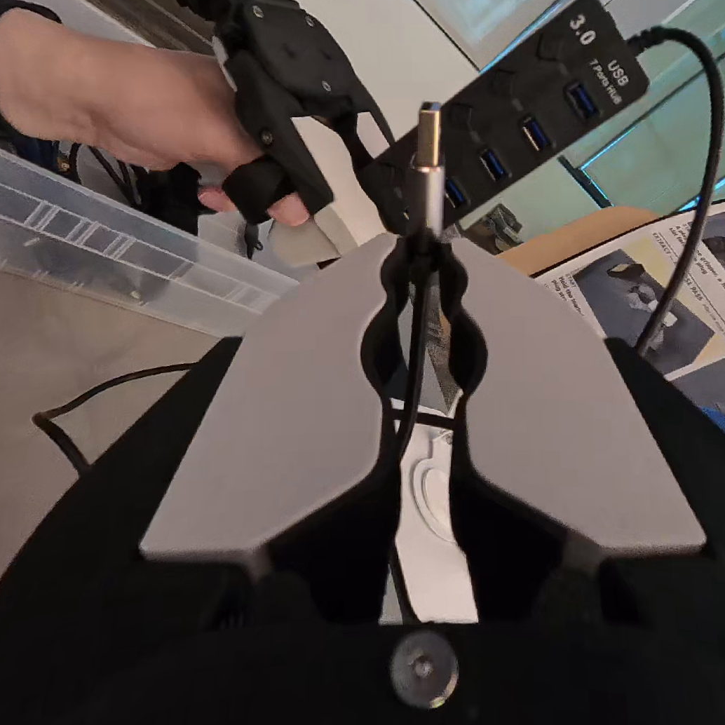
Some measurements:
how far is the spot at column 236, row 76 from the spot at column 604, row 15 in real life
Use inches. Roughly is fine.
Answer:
Approximately 6 inches.
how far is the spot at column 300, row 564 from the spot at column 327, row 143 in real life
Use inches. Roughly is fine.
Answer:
Approximately 8 inches.
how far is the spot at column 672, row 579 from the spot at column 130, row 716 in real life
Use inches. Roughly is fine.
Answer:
Approximately 2 inches.
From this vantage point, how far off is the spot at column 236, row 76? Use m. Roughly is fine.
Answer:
Close to 0.23 meters.
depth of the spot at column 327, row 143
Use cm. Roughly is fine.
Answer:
25 centimeters, roughly.
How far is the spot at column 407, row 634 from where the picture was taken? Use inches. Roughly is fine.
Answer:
It's 2 inches away.
